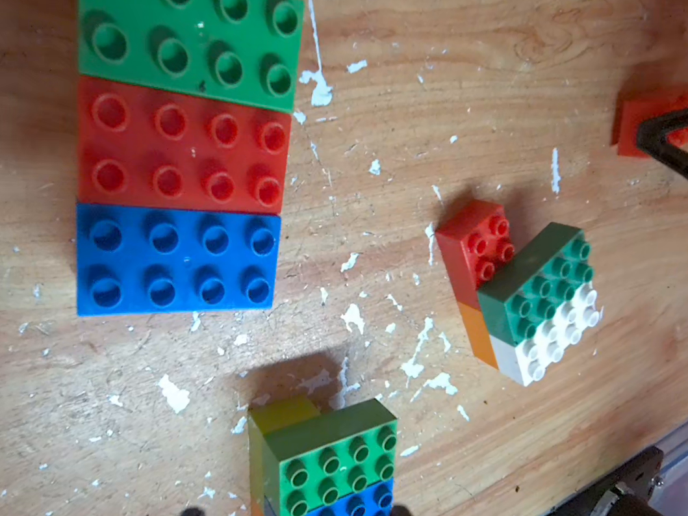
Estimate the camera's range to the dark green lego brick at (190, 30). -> 123 mm
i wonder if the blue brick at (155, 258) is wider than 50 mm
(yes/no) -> no
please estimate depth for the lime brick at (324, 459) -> 193 mm
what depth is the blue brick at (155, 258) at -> 136 mm
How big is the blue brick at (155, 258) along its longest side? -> 63 mm
